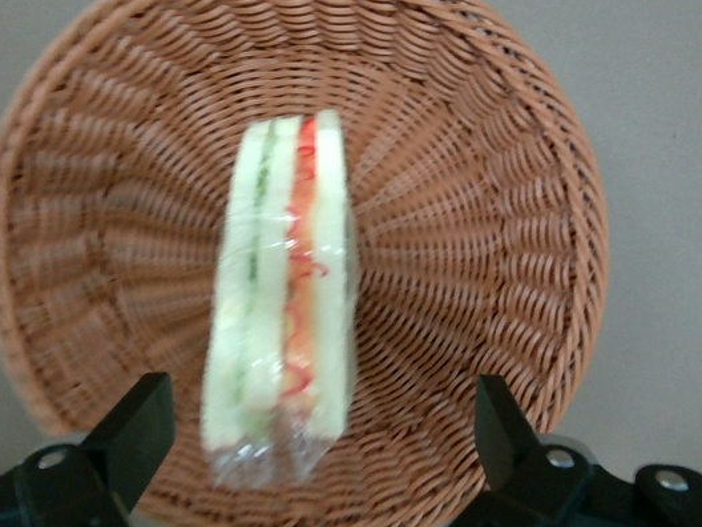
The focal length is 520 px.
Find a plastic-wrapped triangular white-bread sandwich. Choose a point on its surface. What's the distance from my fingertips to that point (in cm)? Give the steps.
Where the fingertips would meet: pixel (328, 382), depth ≈ 16.3 cm
Plastic-wrapped triangular white-bread sandwich: pixel (281, 297), depth ≈ 19.1 cm
Forward = object depth − fingertip depth = 19.1 − 16.3 = 2.8 cm
Right of the fingertips ≈ -1.9 cm
Down from the fingertips ≈ -2.3 cm
Straight-line distance = √(forward² + right² + down²) = √(2.8² + (-1.9)² + (-2.3)²) = 4.1 cm
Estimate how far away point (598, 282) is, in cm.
23.4
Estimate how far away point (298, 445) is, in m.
0.17
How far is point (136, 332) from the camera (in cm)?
28.7
